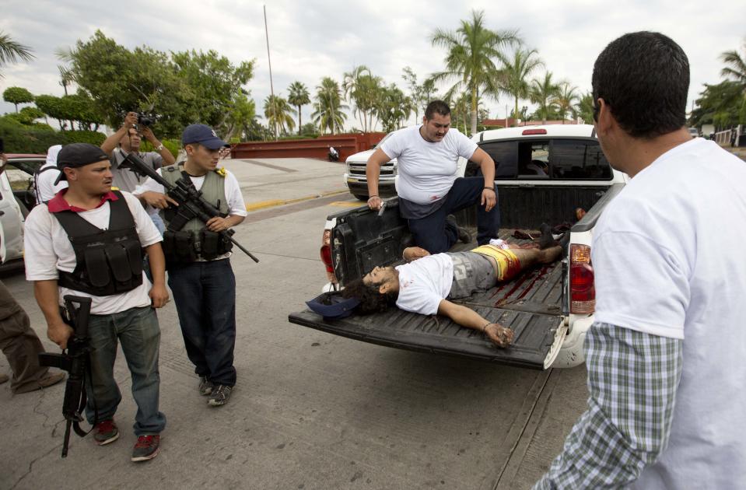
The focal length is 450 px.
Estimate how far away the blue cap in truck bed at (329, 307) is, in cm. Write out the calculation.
Opposite edges: (307, 307), (359, 301)
Actual size ≈ 35.0 cm
Size in pixels = √((359 - 307)² + (307 - 301)²) = 52 px
Distance from the camera = focal length × actual size / size in pixels = 450 × 35.0 / 52 = 302.9 cm
